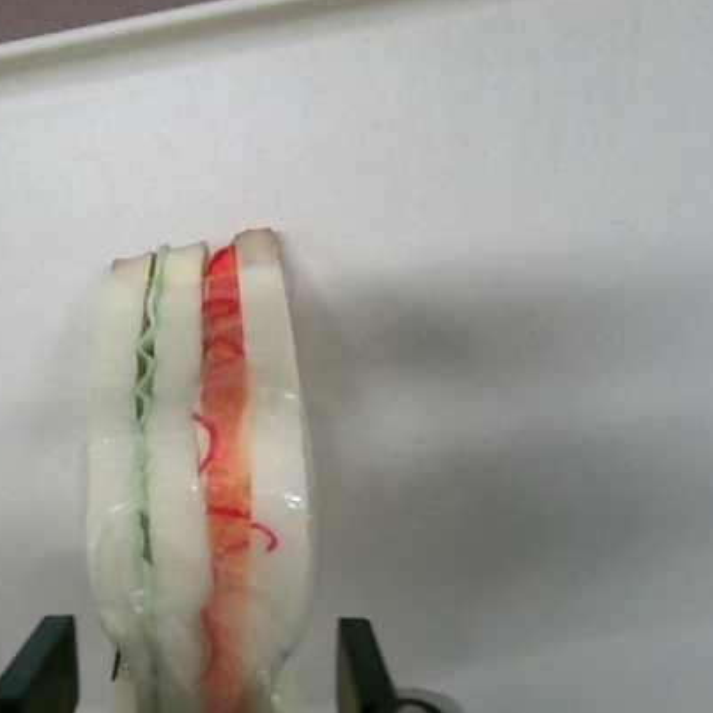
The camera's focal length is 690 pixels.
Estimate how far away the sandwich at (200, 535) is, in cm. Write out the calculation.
Real size: about 4.7 cm
Edge pixels: (87, 535), (314, 535)
Size in pixels = 314 - 87 = 227 px
Depth = focal length * real size / size in pixels = 690 * 4.7 / 227 = 14.3 cm
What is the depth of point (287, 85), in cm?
17.8
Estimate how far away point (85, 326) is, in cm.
19.8
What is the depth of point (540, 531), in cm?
21.0
